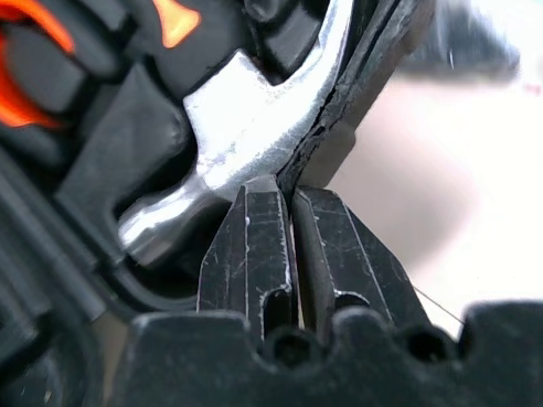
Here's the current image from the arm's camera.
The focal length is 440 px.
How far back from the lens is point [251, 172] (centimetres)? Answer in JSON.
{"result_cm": 12.0}
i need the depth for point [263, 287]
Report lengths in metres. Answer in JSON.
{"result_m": 0.065}
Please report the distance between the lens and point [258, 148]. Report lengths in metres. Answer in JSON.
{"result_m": 0.117}
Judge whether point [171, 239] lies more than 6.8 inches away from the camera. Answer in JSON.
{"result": false}
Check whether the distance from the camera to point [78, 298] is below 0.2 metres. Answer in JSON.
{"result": true}
